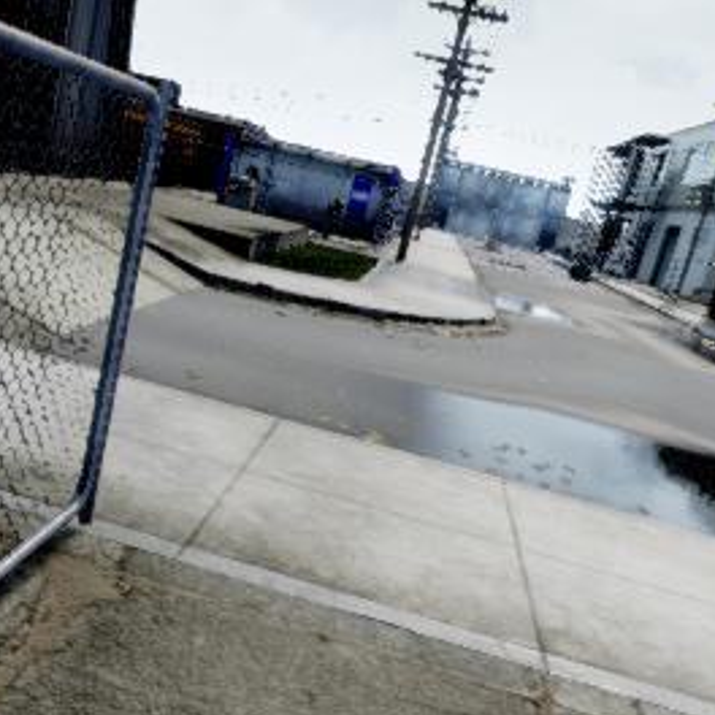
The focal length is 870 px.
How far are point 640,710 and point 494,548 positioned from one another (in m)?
1.60

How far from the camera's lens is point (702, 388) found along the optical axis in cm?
1695

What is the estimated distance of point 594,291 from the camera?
134 feet

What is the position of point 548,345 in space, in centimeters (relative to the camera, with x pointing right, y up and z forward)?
(370, 20, 1773)

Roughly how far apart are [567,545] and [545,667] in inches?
72.1

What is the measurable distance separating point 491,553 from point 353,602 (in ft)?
4.62

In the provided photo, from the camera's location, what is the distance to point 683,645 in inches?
191

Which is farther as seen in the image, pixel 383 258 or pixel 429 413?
pixel 383 258

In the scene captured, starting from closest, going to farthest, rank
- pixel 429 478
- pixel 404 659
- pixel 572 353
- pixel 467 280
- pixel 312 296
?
1. pixel 404 659
2. pixel 429 478
3. pixel 312 296
4. pixel 572 353
5. pixel 467 280

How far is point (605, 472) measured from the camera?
8.94m

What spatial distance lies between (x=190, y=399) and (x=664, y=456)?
597 cm

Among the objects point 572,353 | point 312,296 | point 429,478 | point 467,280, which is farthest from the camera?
point 467,280

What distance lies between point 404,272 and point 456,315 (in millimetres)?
7211

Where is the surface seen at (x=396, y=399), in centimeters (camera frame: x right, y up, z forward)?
(40, -49, 978)

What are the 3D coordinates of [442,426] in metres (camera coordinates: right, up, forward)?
(0.84, -0.74, 9.10)

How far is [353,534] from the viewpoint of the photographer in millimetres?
5136

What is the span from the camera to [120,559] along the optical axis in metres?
4.08

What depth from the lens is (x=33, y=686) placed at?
2.99 metres

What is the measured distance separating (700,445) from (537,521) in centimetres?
607

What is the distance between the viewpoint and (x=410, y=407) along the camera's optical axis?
31.4ft

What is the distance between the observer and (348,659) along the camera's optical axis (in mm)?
3768

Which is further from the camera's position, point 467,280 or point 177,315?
point 467,280

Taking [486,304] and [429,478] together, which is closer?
[429,478]
